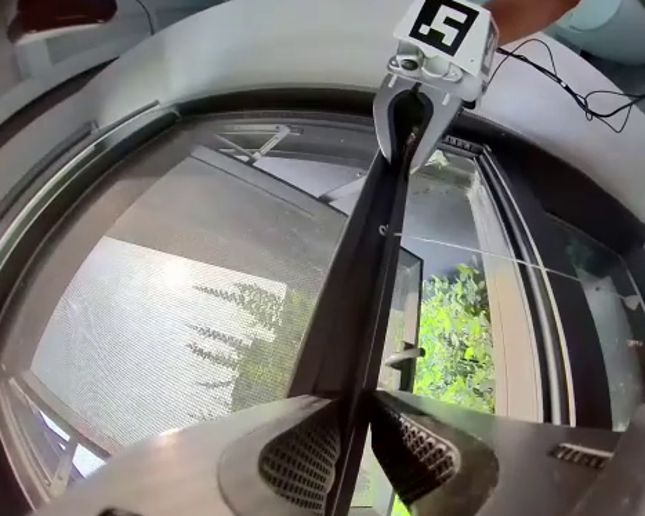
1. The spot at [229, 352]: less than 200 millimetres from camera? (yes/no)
no
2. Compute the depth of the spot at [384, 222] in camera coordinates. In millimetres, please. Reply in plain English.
The depth of the spot at [384, 222] is 157 millimetres.
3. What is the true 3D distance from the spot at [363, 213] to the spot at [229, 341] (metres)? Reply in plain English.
Measured point to point, the spot at [363, 213] and the spot at [229, 341] are 0.337 metres apart.
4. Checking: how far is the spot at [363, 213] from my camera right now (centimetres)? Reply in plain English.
Measured from the camera, the spot at [363, 213] is 15.9 centimetres away.
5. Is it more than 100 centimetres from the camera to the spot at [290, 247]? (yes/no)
no
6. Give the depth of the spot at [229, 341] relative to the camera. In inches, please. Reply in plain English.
The camera sees the spot at [229, 341] at a depth of 14.0 inches.
